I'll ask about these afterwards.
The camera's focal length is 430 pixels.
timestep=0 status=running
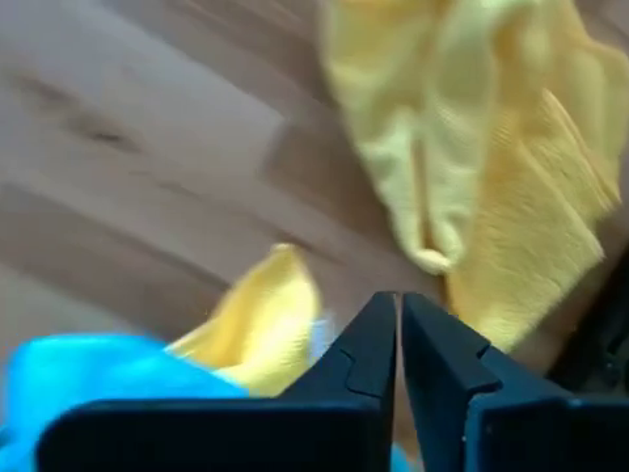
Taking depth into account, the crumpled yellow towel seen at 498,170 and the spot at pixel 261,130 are 0.117 meters apart.
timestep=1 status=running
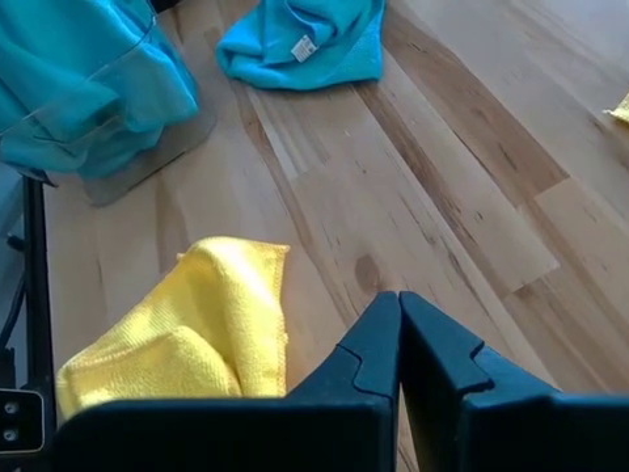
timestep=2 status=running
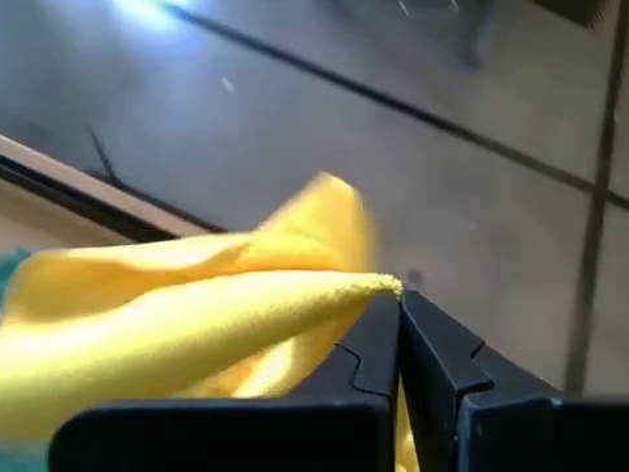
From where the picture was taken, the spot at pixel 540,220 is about 1.602 meters away.
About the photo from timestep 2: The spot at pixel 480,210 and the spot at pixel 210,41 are 1.381 meters apart.
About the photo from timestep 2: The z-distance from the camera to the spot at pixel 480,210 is 1.602 meters.
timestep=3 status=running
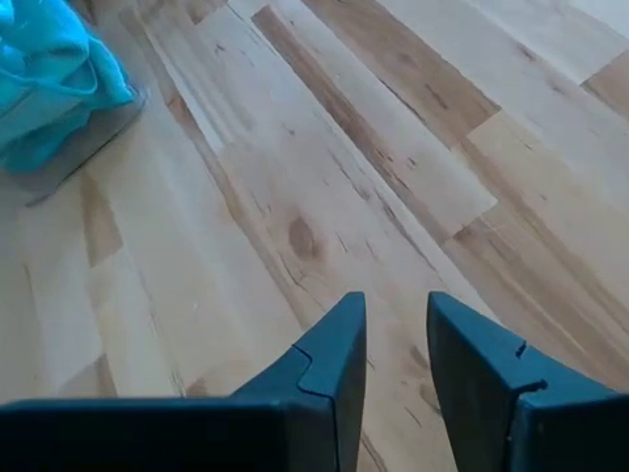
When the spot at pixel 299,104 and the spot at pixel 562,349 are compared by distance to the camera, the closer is the spot at pixel 562,349.
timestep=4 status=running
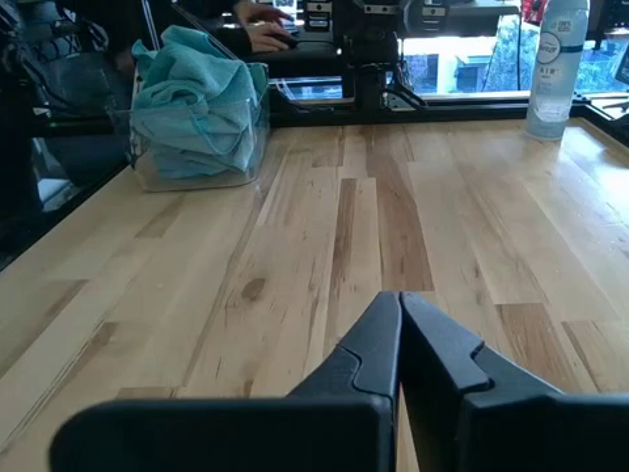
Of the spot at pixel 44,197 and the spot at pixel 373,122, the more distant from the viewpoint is the spot at pixel 373,122.
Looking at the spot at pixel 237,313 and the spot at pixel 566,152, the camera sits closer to the spot at pixel 237,313.
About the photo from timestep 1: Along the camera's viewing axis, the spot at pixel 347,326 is 0.282 meters out.
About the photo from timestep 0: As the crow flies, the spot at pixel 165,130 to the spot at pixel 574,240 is 0.215 meters.
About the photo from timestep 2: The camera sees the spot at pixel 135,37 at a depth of 1.910 meters.
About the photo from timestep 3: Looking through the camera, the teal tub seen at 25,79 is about 0.315 meters away.
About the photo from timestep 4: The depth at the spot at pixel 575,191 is 0.461 meters.
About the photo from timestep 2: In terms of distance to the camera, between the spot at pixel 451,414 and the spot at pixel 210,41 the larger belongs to the spot at pixel 210,41.
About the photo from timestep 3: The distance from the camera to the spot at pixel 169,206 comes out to 0.334 meters.
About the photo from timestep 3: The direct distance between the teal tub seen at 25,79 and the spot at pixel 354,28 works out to 0.238 meters.
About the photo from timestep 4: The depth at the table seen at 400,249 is 0.399 meters.
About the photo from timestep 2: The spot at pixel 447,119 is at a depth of 1.833 meters.
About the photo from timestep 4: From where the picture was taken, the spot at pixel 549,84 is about 0.564 meters away.
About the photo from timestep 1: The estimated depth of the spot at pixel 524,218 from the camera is 0.270 meters.
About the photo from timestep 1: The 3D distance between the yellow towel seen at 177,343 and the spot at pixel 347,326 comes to 0.108 meters.
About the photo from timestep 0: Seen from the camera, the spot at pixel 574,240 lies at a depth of 0.210 meters.
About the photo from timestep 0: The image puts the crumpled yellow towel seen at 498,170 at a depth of 0.195 meters.
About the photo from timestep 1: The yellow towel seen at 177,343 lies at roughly 0.276 meters from the camera.
